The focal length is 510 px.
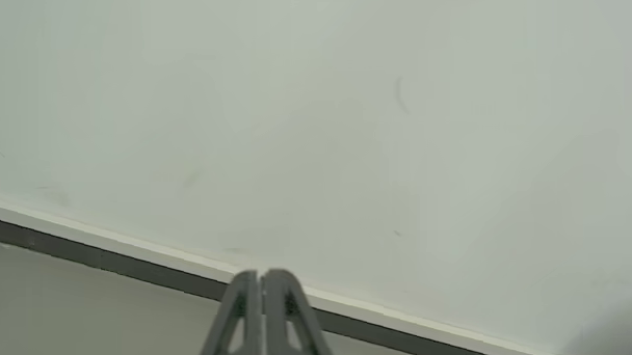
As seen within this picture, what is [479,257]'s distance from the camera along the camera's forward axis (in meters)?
0.68

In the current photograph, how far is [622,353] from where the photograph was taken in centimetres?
76.1

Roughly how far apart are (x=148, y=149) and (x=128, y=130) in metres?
0.03

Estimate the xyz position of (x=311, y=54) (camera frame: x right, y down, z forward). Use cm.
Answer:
(-0.6, -12.7, 55.4)

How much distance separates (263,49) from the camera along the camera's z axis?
0.55 metres

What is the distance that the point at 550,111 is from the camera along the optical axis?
58.5 cm

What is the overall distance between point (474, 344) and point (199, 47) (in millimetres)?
553

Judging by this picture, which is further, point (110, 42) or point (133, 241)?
point (133, 241)

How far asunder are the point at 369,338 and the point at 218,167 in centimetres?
34.5

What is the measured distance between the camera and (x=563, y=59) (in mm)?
559

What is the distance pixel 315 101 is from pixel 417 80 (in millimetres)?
108

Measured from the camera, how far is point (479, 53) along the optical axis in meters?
0.56

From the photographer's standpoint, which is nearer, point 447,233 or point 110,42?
point 110,42

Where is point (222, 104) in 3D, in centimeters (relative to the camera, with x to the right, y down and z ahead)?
(-10.5, -8.2, 57.9)

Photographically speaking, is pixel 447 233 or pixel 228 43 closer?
pixel 228 43

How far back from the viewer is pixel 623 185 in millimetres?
627

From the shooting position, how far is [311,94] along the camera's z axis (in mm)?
575

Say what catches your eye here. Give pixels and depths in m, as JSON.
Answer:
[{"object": "wall", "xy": [313, 57], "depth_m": 0.557}]
